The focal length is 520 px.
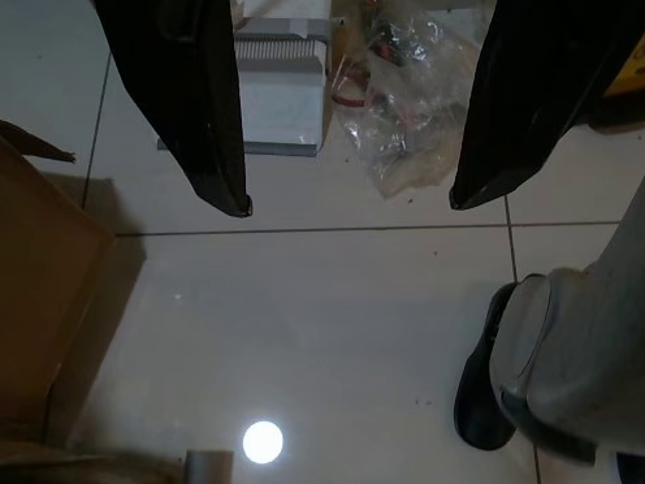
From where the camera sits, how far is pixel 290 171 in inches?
25.87

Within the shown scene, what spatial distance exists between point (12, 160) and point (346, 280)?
36.3 cm

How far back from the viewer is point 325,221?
63.5cm

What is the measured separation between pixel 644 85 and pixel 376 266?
37.2 centimetres

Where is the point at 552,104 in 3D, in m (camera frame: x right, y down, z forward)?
(0.033, -0.020, 0.077)

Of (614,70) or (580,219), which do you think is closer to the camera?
(614,70)

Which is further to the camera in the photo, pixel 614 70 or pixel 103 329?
pixel 103 329

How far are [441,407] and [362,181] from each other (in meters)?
0.282

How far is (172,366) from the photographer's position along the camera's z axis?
1.956ft

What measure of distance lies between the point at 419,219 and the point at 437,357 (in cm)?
16.4

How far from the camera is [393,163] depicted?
2.071 ft

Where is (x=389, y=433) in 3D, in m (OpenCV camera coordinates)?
(0.074, 0.212, 0.559)

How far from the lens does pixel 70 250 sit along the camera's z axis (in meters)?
0.523

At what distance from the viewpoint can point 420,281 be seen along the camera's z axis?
0.609 metres

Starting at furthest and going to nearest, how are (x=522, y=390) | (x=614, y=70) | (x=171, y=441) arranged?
(x=171, y=441) > (x=522, y=390) > (x=614, y=70)

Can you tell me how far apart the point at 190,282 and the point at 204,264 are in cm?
2.9

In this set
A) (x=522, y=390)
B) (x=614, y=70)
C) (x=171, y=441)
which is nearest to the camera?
(x=614, y=70)

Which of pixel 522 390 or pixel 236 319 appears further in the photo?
pixel 236 319

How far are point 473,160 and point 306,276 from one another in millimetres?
527

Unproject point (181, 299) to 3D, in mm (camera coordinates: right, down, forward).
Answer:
(-173, 71, 624)

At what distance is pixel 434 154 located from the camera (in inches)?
24.72

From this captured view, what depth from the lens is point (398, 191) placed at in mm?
636

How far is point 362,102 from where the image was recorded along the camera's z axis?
643mm
